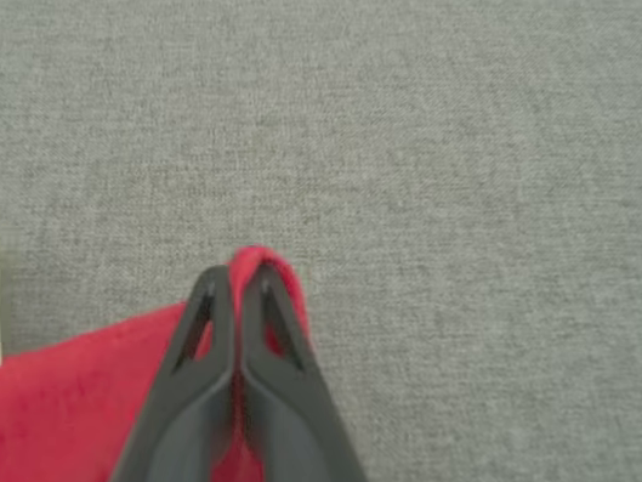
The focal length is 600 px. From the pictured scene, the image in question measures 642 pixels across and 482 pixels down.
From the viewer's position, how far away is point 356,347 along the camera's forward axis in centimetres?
14.0

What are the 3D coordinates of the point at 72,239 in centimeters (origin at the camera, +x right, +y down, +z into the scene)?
(-6.1, 0.0, 14.0)

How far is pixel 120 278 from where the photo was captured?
0.451 ft

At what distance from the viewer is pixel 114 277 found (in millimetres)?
137

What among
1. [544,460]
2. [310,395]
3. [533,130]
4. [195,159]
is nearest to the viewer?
[310,395]

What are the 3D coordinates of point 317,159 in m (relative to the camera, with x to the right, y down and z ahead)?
(-0.001, -0.022, 0.164)

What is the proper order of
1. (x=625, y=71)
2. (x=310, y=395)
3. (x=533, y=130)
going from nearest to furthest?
(x=310, y=395) → (x=533, y=130) → (x=625, y=71)

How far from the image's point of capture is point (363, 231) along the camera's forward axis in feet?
0.510

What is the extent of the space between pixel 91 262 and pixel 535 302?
0.350 feet

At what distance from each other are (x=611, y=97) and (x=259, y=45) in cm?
10.6

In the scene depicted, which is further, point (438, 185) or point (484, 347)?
point (438, 185)

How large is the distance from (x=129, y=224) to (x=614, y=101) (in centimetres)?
14.7

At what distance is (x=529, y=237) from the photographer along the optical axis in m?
0.163

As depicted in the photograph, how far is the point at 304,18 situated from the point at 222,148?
0.062 metres

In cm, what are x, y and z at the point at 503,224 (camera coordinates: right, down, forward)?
(4.6, -0.4, 16.4)

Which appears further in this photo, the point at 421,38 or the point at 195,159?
the point at 421,38

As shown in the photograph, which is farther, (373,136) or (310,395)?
(373,136)

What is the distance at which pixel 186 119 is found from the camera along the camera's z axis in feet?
0.542

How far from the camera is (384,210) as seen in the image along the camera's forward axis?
159 millimetres

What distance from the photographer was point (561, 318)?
0.153m

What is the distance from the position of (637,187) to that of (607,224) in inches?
0.66

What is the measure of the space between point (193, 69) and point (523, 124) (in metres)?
0.096

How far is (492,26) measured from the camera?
0.675ft
